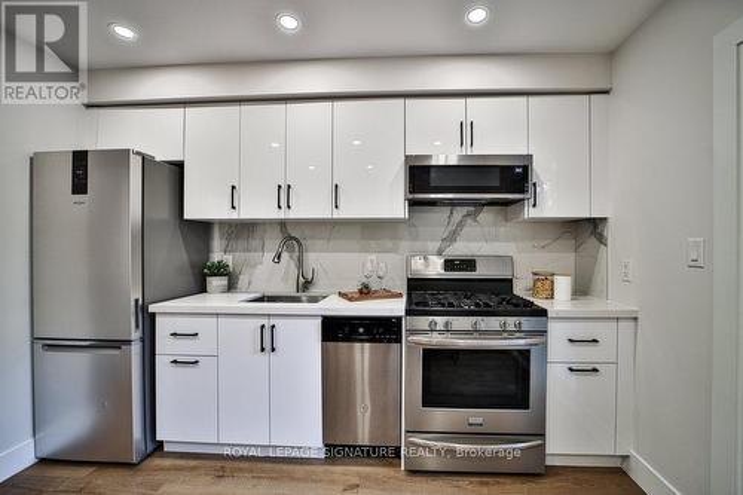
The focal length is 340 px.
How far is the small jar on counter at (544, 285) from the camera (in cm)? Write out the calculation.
Endpoints: (542, 271), (542, 299)
Physical size ≈ 18.1 cm
Apparent size = 299 - 271 = 28 px
Depth = focal length * physical size / apparent size = 340 * 18.1 / 28 = 219.8 cm
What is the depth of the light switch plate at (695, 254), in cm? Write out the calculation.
Endpoints: (696, 237), (696, 268)
Physical size ≈ 12.9 cm
Apparent size = 268 - 237 = 31 px
Depth = focal length * physical size / apparent size = 340 * 12.9 / 31 = 141.5 cm
